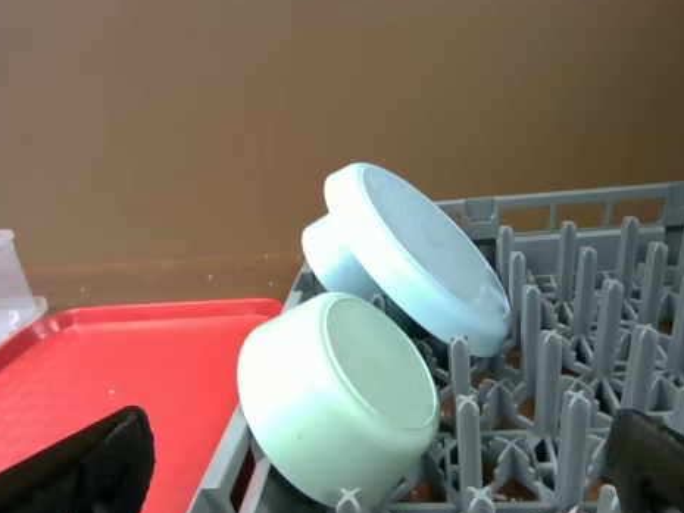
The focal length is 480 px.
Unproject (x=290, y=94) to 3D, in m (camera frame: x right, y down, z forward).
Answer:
(-0.061, -0.195, 0.580)

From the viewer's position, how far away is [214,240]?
0.679 meters

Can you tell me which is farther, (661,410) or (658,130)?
(658,130)

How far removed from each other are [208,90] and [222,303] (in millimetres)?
266

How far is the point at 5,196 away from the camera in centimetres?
70.6

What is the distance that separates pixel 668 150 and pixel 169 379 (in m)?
0.592

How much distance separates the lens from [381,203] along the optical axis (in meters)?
0.325

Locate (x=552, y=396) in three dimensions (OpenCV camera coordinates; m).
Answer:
(0.132, 0.087, 0.288)

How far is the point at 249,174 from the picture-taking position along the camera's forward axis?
0.630 metres

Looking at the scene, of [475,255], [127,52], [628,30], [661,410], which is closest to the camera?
[661,410]

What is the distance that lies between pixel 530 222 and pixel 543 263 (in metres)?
0.043

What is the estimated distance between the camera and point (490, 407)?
31.7 centimetres

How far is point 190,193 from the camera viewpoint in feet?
2.151

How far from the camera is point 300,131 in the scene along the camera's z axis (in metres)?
0.596

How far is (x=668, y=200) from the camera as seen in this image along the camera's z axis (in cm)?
42.0

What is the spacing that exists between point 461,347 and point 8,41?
0.666 metres

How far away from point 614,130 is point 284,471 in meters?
0.525

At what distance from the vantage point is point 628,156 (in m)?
0.539

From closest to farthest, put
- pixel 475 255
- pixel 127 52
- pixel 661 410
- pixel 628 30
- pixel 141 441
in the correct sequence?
1. pixel 141 441
2. pixel 661 410
3. pixel 475 255
4. pixel 628 30
5. pixel 127 52

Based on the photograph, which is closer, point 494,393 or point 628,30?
point 494,393

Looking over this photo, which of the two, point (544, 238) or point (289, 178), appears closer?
point (544, 238)

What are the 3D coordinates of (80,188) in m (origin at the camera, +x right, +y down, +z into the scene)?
(-0.357, -0.093, 0.681)

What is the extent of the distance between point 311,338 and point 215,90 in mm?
456
